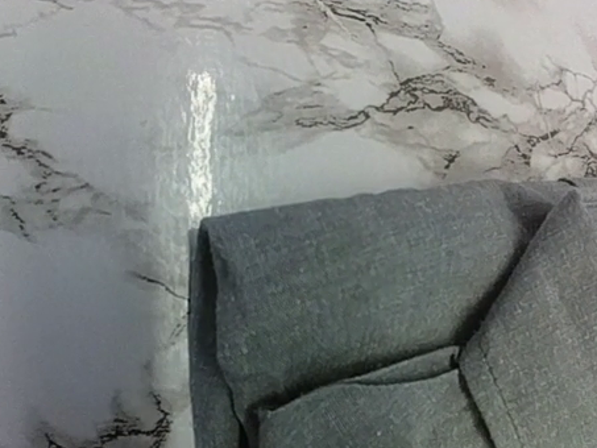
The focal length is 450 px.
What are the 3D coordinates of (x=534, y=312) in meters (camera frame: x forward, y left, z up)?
(0.089, -0.053, -0.019)

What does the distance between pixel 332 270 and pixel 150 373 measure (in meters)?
0.048

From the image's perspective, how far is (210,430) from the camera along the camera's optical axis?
3.70 inches

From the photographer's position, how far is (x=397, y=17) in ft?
0.410

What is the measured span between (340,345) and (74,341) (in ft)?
0.192

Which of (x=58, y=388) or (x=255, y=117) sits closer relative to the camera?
(x=58, y=388)

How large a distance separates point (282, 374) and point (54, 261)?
56 mm

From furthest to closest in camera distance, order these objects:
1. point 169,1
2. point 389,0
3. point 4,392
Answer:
point 389,0 → point 169,1 → point 4,392

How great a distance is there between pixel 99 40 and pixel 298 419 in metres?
0.097

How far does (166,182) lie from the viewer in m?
0.098

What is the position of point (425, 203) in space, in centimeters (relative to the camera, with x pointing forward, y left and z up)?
(9.5, -2.8, 0.5)

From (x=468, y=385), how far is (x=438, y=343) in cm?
1.3

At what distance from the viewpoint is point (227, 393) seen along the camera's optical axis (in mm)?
93

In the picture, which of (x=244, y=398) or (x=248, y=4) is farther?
(x=248, y=4)

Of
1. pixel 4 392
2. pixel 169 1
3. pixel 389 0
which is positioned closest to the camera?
pixel 4 392

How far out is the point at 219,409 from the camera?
94mm

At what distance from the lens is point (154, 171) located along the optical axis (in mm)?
98

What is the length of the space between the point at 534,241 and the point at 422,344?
3.5 cm

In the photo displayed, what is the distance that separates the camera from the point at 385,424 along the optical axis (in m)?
0.085

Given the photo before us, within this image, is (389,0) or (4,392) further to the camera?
(389,0)

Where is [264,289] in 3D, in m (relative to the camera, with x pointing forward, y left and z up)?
(0.081, 0.006, -0.012)

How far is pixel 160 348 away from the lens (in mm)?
94

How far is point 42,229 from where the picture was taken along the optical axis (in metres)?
0.088
